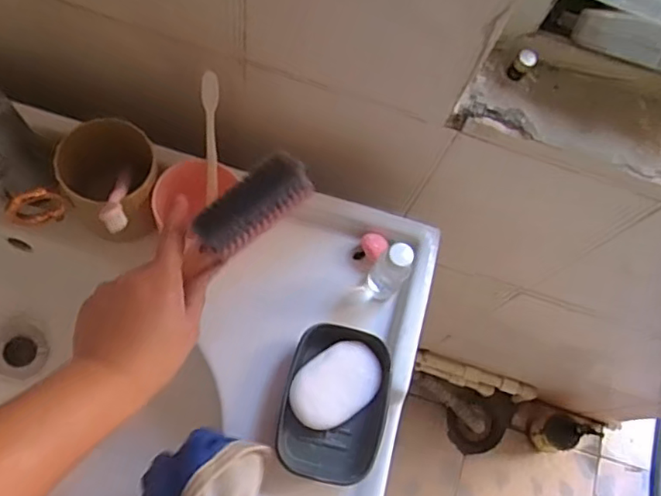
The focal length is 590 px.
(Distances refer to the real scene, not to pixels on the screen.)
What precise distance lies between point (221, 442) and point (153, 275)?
0.146 meters

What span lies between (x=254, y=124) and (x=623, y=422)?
46.00 inches

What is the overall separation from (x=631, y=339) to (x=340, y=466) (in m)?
0.976

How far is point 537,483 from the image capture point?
1.303 meters

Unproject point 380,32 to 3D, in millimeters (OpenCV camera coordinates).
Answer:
(47, -203, 556)

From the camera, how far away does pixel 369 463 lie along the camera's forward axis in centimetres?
49.7

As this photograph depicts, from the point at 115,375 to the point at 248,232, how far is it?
0.445 ft

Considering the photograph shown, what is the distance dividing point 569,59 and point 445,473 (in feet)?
3.341

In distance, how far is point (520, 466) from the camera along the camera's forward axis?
131.3cm

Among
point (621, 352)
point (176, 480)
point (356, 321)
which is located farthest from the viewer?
point (621, 352)

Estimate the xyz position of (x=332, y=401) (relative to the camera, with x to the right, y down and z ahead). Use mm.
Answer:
(2, 137, 526)

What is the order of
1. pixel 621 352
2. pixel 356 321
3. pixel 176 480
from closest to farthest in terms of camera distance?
pixel 176 480 → pixel 356 321 → pixel 621 352

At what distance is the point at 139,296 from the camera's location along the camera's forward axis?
1.335 feet

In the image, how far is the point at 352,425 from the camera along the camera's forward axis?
54.0cm

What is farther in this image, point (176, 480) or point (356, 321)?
point (356, 321)

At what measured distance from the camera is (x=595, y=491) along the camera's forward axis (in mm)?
1314

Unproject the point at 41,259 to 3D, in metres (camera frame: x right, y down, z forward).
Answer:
(-0.332, 0.013, 0.679)

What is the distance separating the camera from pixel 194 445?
1.486ft

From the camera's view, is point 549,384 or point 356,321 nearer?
point 356,321

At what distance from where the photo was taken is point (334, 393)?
0.528 metres

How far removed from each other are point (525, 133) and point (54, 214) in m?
0.421

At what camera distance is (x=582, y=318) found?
1254 mm

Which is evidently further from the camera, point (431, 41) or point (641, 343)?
point (641, 343)
